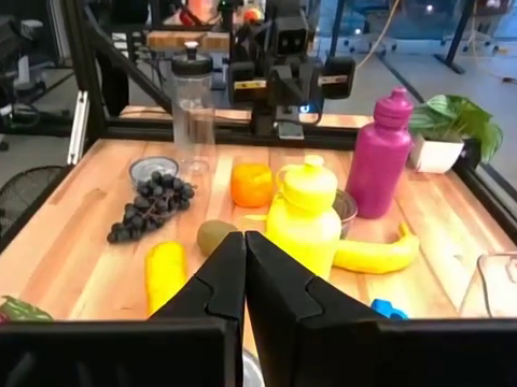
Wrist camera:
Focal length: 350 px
(1) If you reflected this image in a mirror held along its side edge, would the reflection show the kiwi at (214,229) to the right or left of the banana at (375,258)?
Solution: right
(2) The banana at (375,258) gets reached by a sideways scan starting at the image centre if the scan goes which way, right or left?
Solution: right
(3) Compared with the orange fruit at (251,176), does the yellow bottle at (303,220) need the focus ring turned more toward infinity?
Solution: no
(4) Using a heat-style depth colormap where near is light and far is dark, would the yellow bottle at (303,220) or the orange fruit at (251,176) be the lighter patch? Answer the yellow bottle at (303,220) or the orange fruit at (251,176).
Solution: the yellow bottle
(5) Coming at the orange fruit at (251,176) from the side nearest the gripper: is that from the right or left in the image?
Solution: left
